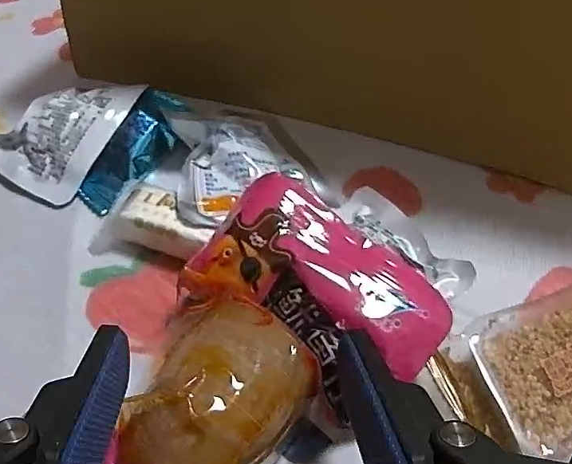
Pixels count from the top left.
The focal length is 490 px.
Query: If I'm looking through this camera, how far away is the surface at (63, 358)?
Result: In this image, the depth of the surface at (63, 358) is roughly 14.4 centimetres.
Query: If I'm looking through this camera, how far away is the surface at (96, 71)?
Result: In this image, the depth of the surface at (96, 71) is roughly 25.8 centimetres.
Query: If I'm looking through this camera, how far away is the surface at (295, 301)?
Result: In this image, the depth of the surface at (295, 301) is roughly 12.3 centimetres.
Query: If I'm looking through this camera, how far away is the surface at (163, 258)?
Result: In this image, the depth of the surface at (163, 258) is roughly 17.6 centimetres.
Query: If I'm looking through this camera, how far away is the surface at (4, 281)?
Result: In this image, the depth of the surface at (4, 281) is roughly 16.3 centimetres.
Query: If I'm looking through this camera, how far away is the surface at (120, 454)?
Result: In this image, the depth of the surface at (120, 454) is roughly 9.7 centimetres.
